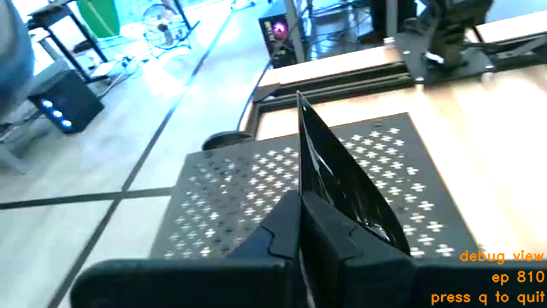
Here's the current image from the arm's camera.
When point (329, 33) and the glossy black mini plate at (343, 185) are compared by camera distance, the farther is point (329, 33).
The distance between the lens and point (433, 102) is 47 centimeters.
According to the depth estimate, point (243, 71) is 281 centimeters from the camera.
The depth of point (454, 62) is 48 centimeters.
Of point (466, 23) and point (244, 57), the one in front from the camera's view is point (466, 23).
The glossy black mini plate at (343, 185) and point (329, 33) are 273 centimeters apart.
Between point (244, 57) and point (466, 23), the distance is 281 centimeters.
